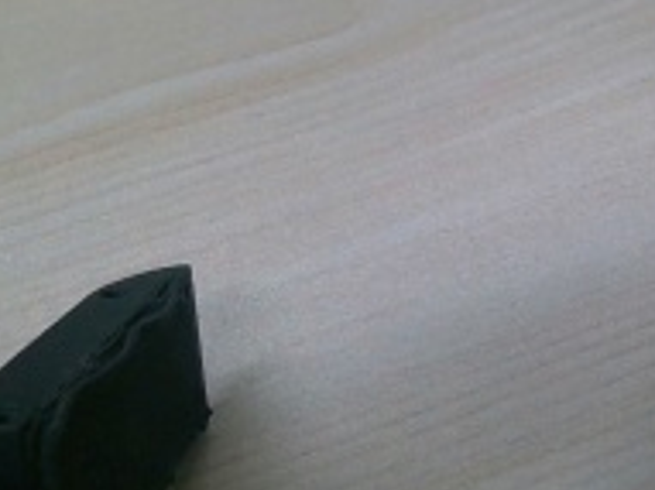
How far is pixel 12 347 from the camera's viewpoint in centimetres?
11.6

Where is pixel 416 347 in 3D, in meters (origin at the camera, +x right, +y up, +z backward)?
(0.013, -0.015, -0.107)

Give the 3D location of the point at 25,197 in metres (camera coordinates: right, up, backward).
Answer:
(-0.048, 0.008, -0.130)

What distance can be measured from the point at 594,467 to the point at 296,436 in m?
0.041

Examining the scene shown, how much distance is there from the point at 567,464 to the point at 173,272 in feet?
0.187

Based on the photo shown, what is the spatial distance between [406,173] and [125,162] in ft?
0.155

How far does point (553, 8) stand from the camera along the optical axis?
5.38 inches

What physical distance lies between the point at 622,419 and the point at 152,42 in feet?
0.345

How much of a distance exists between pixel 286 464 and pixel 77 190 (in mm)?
59

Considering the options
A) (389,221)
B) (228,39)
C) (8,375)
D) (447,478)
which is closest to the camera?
(8,375)

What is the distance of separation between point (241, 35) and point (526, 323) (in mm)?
76

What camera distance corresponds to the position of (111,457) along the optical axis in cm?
7.4

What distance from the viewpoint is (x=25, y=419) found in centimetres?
6.5

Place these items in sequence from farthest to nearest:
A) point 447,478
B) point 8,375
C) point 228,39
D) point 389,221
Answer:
point 228,39 > point 389,221 > point 447,478 > point 8,375

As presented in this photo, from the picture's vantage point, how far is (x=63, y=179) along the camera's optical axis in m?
0.131

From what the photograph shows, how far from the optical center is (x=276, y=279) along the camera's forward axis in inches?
4.58

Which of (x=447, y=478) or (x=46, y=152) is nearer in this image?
(x=447, y=478)

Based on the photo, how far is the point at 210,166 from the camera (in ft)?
0.421

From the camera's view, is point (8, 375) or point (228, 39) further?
point (228, 39)

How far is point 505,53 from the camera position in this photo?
13.3 centimetres

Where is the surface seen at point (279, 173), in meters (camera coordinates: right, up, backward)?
(-0.007, 0.012, -0.126)

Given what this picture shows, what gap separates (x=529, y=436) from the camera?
0.099m

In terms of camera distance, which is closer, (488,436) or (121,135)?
(488,436)
